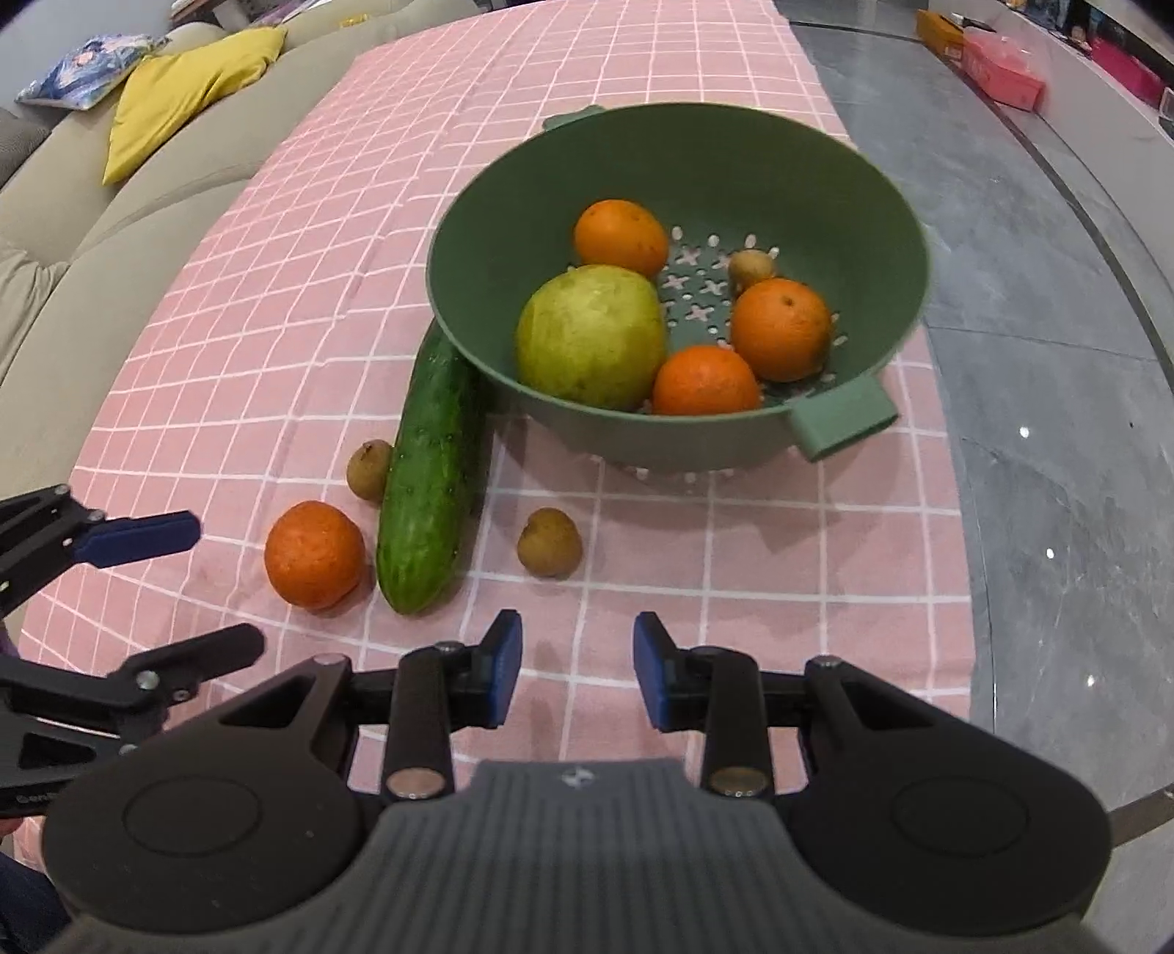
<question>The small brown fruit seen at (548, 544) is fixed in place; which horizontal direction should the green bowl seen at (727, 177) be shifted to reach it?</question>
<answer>left</answer>
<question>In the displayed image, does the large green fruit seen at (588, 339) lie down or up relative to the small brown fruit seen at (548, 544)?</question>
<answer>up</answer>
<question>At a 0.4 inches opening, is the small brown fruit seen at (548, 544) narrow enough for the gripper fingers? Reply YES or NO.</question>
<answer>NO</answer>
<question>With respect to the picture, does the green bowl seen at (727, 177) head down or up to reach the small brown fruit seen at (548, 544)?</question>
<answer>down</answer>
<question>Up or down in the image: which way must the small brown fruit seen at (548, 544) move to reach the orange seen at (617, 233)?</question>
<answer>up</answer>
